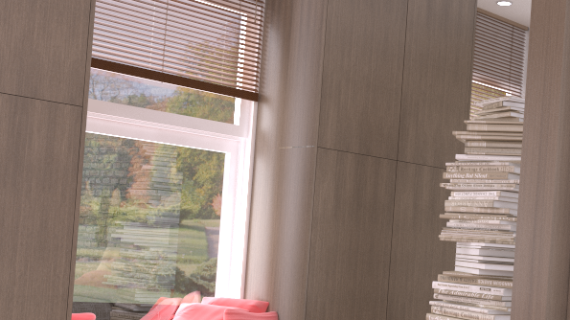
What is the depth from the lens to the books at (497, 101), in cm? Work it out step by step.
Edge pixels: (476, 104), (524, 103)
Actual span across the view ≈ 26.0 cm
Span in pixels = sqrt((524 - 476)^2 + (104 - 103)^2) = 48 px
Focal length ≈ 850 px
Distance = focal length * actual span / span in pixels = 850 * 26.0 / 48 = 460.4 cm
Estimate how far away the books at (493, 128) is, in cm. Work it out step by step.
Edge pixels: (467, 127), (523, 129)
Actual span across the view ≈ 30.0 cm
Span in pixels = sqrt((523 - 467)^2 + (129 - 127)^2) = 56 px
Distance = focal length * actual span / span in pixels = 850 * 30.0 / 56 = 455.4 cm
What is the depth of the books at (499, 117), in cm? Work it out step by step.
Edge pixels: (469, 118), (523, 118)
Actual span across the view ≈ 29.1 cm
Span in pixels = 523 - 469 = 54 px
Distance = focal length * actual span / span in pixels = 850 * 29.1 / 54 = 458.1 cm
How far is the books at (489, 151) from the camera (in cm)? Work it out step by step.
Edge pixels: (464, 151), (521, 151)
Actual span across the view ≈ 31.1 cm
Span in pixels = 521 - 464 = 57 px
Distance = focal length * actual span / span in pixels = 850 * 31.1 / 57 = 463.8 cm
